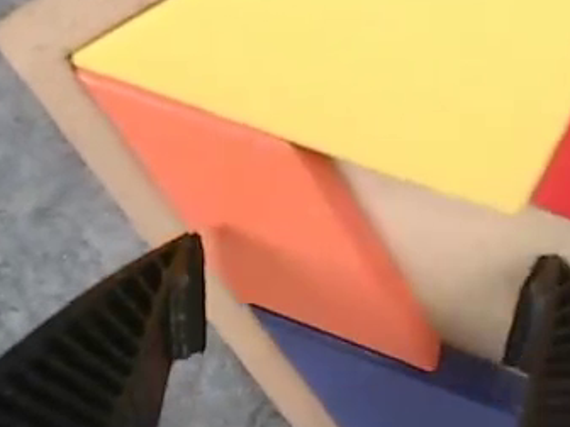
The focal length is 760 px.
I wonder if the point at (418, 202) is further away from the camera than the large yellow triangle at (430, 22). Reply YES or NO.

YES.

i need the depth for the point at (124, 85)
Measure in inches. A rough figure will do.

~5 inches.

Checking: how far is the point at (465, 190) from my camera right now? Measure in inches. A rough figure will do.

~4 inches.

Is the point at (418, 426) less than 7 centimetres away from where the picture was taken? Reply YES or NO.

NO.

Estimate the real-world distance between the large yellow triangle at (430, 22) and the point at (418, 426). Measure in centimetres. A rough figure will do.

~8 centimetres.

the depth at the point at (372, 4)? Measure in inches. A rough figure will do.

~4 inches.

